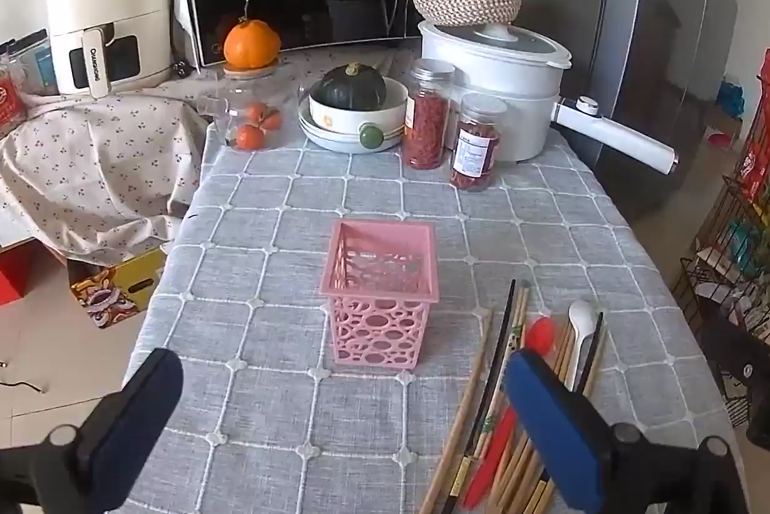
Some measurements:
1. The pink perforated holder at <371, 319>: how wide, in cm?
Looks like 7.5 cm.
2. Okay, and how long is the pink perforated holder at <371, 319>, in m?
It comes to about 0.116 m.
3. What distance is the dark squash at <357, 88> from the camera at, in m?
About 0.510 m from the camera.
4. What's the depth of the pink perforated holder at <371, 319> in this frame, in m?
Estimated at 0.266 m.
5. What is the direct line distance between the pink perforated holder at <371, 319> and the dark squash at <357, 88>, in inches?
Straight line: 14.3 in.
